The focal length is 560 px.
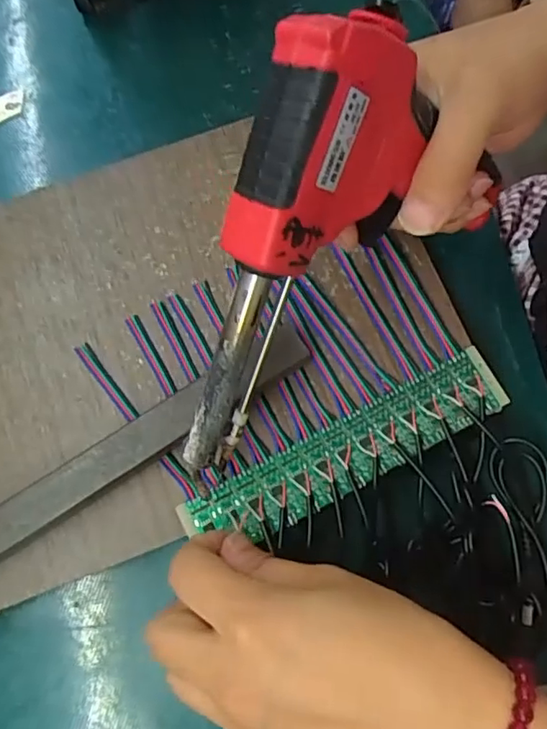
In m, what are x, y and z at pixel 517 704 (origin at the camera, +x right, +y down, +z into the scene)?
(0.076, 0.106, 0.173)

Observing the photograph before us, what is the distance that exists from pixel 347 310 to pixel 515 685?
0.174 m

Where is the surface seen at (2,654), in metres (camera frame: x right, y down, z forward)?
(-0.135, 0.144, 0.278)

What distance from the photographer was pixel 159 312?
0.284 m

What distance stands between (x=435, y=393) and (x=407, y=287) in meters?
0.057

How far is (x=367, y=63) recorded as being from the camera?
0.179 m

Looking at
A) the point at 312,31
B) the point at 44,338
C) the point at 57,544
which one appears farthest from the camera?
the point at 44,338

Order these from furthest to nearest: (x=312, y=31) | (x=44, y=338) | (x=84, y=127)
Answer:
1. (x=84, y=127)
2. (x=44, y=338)
3. (x=312, y=31)

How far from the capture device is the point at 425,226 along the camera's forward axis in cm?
22.5

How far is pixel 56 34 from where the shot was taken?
364 millimetres

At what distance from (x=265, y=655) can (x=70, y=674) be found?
0.145m

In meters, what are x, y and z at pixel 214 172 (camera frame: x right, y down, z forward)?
(-0.032, -0.105, 0.306)

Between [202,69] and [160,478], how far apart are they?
0.870 ft

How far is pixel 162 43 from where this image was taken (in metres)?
0.368

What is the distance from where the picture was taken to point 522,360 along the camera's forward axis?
1.018 ft

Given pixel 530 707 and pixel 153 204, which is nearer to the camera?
pixel 530 707

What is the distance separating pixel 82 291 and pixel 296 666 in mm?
205

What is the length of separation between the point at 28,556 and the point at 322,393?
0.513 ft

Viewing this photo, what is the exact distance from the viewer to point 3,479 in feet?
0.863

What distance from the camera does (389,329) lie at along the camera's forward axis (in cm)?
28.4

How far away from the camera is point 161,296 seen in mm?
287

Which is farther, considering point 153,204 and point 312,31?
point 153,204
